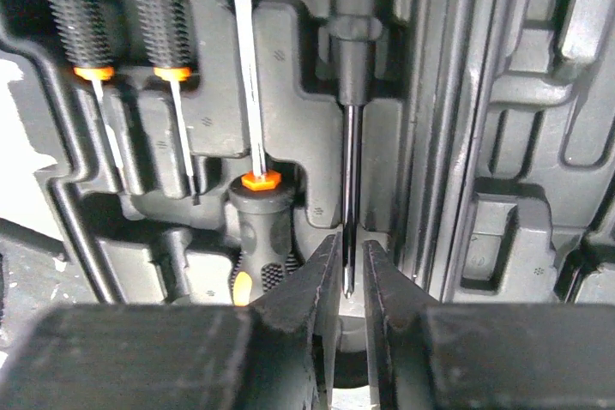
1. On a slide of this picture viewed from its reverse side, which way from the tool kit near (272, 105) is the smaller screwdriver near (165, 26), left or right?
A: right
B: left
A
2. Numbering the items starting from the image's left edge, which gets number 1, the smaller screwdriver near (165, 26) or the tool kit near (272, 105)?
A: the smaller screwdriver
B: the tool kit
A
